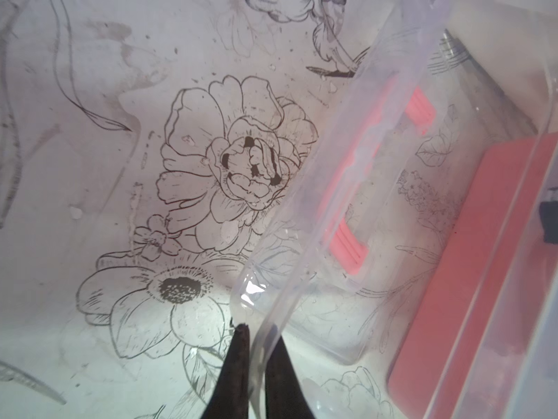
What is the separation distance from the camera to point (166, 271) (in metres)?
0.13

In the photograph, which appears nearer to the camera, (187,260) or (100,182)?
(100,182)

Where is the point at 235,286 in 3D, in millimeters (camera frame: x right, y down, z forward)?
(-28, 45, 147)

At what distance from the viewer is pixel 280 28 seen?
0.15 m

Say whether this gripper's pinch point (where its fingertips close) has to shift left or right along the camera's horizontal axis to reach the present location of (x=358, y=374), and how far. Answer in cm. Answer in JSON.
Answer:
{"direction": "right", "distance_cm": 6.9}

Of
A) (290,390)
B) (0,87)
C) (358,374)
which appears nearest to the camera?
(290,390)

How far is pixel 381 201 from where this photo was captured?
0.19 metres

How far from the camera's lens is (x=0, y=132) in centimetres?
9.5

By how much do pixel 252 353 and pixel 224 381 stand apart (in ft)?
0.05

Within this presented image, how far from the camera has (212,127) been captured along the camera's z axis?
0.14 m

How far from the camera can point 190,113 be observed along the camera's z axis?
0.13 metres

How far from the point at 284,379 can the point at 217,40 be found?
0.16m

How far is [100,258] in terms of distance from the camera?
0.375 feet

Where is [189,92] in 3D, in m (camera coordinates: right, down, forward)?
(-0.051, -0.063, 0.129)

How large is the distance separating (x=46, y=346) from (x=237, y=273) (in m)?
0.10

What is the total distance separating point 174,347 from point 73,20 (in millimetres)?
169

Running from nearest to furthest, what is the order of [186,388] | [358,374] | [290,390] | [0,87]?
[290,390] < [0,87] < [186,388] < [358,374]

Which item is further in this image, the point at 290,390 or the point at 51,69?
the point at 51,69

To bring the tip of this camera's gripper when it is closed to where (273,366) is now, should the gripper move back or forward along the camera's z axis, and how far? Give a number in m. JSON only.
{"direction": "back", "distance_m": 0.021}

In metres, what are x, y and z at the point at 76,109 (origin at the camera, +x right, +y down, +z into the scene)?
(-0.100, -0.046, 0.107)

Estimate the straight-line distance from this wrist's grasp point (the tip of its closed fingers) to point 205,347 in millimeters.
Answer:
65

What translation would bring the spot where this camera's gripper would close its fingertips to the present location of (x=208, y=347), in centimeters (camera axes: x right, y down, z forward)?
(-3.5, 3.0, 4.5)

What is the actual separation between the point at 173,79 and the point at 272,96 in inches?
2.38

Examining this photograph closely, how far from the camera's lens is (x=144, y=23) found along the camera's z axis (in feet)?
0.39

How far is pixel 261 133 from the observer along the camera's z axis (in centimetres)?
14.9

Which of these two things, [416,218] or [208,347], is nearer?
[208,347]

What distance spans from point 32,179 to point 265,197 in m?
0.12
